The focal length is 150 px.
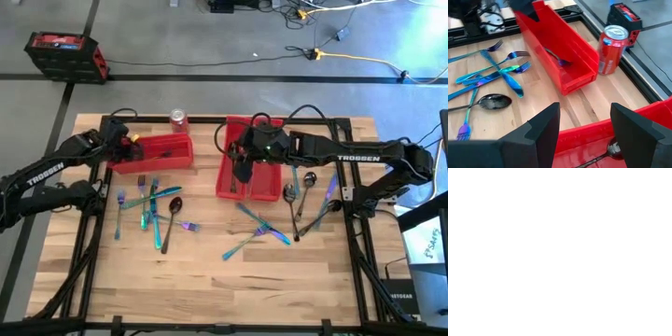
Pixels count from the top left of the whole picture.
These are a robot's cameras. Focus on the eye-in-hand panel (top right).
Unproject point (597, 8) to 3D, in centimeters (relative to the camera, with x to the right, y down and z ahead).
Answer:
(67.8, -136.6, 270.1)

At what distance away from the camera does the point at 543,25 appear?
516mm

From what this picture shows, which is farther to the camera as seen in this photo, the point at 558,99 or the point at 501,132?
the point at 558,99

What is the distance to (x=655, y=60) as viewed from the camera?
6.167ft

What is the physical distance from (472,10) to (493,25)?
0.086m

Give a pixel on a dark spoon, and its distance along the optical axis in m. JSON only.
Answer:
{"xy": [608, 150], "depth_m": 0.296}

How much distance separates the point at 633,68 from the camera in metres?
0.413

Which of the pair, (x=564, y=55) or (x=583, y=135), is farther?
(x=564, y=55)

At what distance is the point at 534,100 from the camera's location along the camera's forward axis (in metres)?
0.380

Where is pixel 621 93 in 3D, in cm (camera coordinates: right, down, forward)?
(16.2, 2.5, 38.4)

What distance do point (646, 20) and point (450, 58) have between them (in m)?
2.826

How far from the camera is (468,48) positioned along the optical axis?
1.630 feet

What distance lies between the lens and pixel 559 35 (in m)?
0.465

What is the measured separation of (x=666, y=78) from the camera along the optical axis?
169.6 centimetres

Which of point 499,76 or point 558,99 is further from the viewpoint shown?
point 499,76

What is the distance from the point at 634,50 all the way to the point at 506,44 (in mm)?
1939

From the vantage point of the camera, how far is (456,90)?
1.319 ft

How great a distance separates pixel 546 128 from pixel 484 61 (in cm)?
45.5
